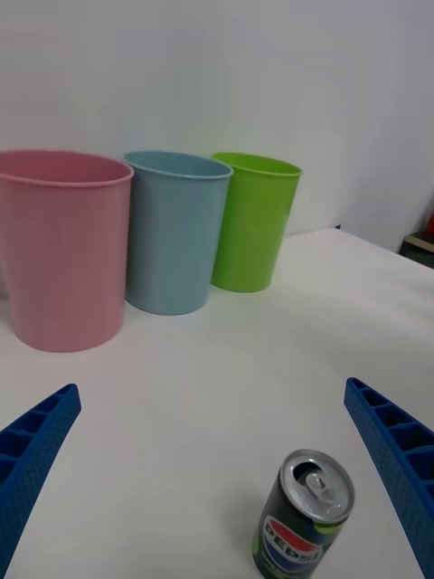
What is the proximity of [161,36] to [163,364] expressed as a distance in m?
0.462

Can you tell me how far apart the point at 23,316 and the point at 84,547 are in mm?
274

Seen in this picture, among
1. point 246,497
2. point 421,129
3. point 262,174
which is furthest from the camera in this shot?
point 421,129

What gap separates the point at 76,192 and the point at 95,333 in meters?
0.193

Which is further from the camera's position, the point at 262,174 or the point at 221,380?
the point at 262,174

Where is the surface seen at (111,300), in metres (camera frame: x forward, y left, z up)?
(0.469, 0.137, -0.013)

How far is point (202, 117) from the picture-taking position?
610 millimetres

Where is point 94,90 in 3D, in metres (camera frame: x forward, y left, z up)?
(0.483, 0.166, 0.276)

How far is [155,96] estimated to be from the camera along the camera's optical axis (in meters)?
0.541

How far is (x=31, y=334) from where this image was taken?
45.2 cm

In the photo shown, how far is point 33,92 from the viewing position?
44.2 cm

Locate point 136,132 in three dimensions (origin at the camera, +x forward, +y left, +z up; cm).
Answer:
(55.2, 12.3, 24.8)

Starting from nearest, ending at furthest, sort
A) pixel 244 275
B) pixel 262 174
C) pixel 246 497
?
pixel 246 497, pixel 262 174, pixel 244 275

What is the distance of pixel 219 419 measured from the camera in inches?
15.98

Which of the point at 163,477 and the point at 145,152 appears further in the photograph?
the point at 145,152

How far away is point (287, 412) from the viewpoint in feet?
1.409

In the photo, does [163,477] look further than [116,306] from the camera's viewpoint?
No

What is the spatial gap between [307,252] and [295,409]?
532mm

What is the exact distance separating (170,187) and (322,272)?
0.462 metres

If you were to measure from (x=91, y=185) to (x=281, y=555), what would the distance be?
36.5 centimetres

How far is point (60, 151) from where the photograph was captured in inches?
18.61

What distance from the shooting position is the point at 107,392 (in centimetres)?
41.9

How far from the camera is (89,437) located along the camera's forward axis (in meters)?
0.363
